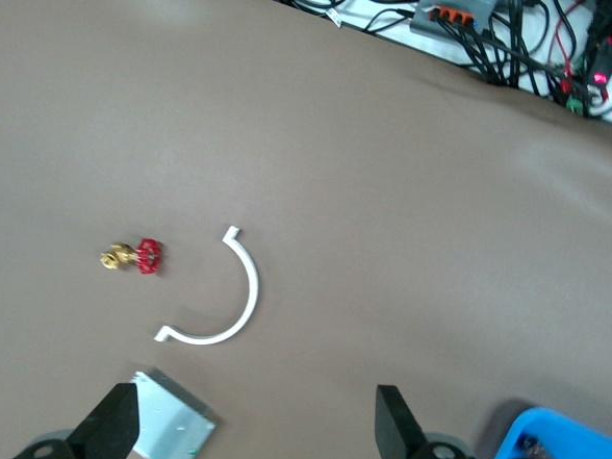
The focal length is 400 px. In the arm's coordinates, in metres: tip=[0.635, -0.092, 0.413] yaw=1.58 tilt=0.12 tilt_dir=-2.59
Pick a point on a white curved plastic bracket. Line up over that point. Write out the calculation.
White curved plastic bracket: pixel (167, 332)
Spot straight below the gripper: (294, 300)
Error right in the image ≈ -0.180 m
Error up in the image ≈ -0.041 m
Image right, in the arm's axes = (cos(yaw), sin(yaw)) = (cos(1.58), sin(1.58)) = (-0.009, 1.000)
Image up, in the arm's axes = (-sin(yaw), cos(yaw)) = (-1.000, -0.009)
Move = error right × image right + error up × image up = -0.180 × (-0.009, 1.000) + (-0.041) × (-1.000, -0.009) = (0.043, -0.180) m
New position = tip + move = (0.635, -0.092) + (0.043, -0.180) = (0.678, -0.272) m
Length of the move = √(0.043² + (-0.180)²) = 0.185 m
Already lined up (within 0.02 m)? 0.185 ≥ 0.02, so no
